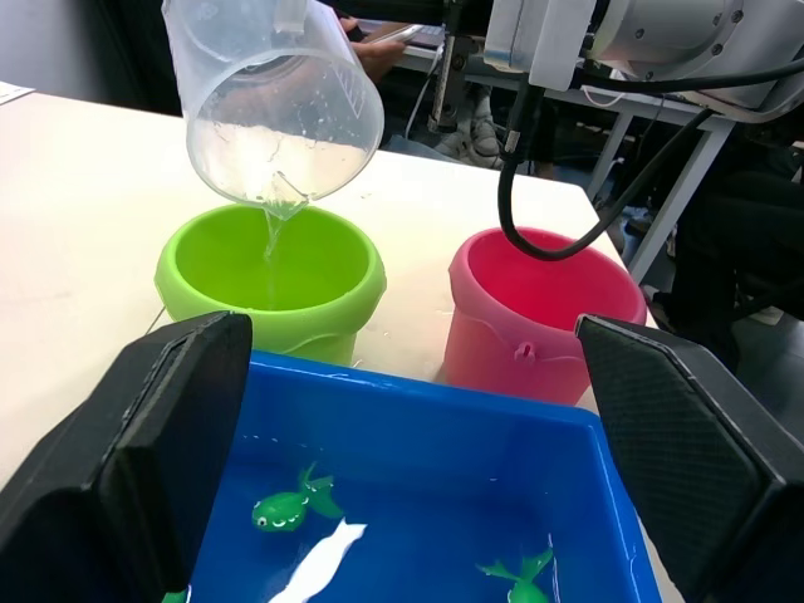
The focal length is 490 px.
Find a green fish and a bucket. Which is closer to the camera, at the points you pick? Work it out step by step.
Green fish: at (283, 511), depth ≈ 21.3 cm
Bucket: at (511, 344), depth ≈ 24.4 cm
Compare the depths: 21.3 < 24.4
Closer to the camera: green fish
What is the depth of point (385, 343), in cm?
33.1
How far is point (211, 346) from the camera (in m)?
0.074
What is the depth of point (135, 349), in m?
0.070
